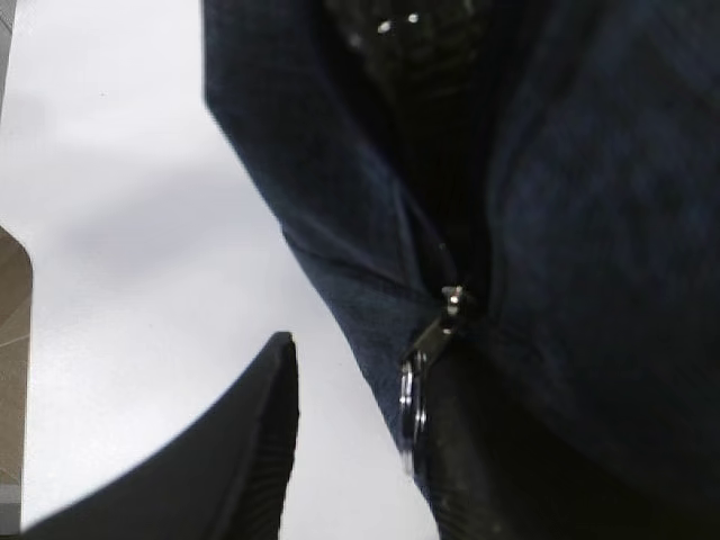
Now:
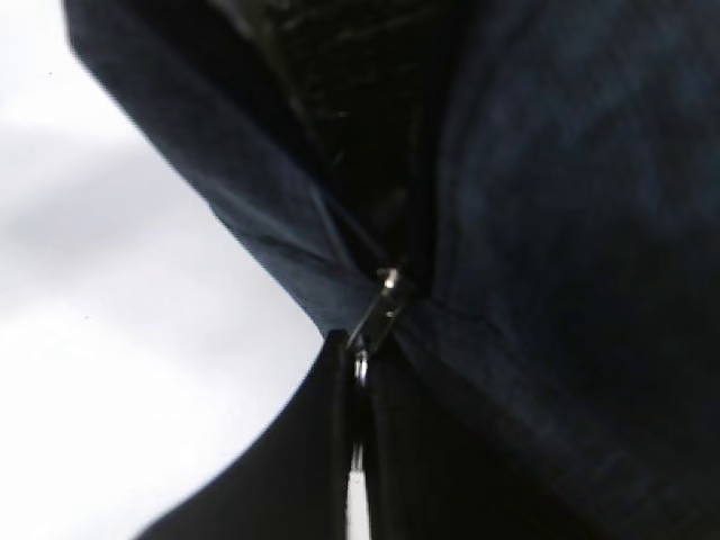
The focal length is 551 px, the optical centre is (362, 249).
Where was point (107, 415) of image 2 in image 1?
[170, 421]
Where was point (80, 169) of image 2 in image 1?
[134, 189]
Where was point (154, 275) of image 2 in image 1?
[209, 290]
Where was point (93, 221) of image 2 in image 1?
[149, 238]
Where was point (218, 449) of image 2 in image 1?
hidden
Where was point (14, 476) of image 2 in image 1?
[83, 477]
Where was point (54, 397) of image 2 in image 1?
[119, 404]
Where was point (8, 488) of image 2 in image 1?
[78, 489]
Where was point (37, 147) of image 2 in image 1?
[92, 168]
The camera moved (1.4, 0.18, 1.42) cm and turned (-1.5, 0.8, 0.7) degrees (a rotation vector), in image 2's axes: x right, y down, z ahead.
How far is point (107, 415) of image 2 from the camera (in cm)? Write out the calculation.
Same point in image 1: (170, 421)
Lens distortion: small
Without the rotation = (170, 421) rotated by (1.5, -0.8, -0.7) degrees = (165, 408)
Parallax in x = 165 - 107 = 58 px
Pixels from centre = 165 - 362 = -197 px
Depth = (focal length * move right - pixels from centre * move ahead) / parallax = (551 * 1.4 - (-197) * 1.42) / 58 = (771.4 - (-279.74)) / 58 = 1051.14 / 58 = 18.1 cm
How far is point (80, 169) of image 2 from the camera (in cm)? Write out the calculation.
Same point in image 1: (134, 189)
Lens distortion: small
Without the rotation = (134, 189) rotated by (1.5, -0.8, -0.7) degrees = (123, 177)
Parallax in x = 123 - 80 = 43 px
Pixels from centre = 123 - 362 = -239 px
Depth = (focal length * move right - pixels from centre * move ahead) / parallax = (551 * 1.4 - (-239) * 1.42) / 43 = (771.4 - (-339.38)) / 43 = 1110.78 / 43 = 25.8 cm
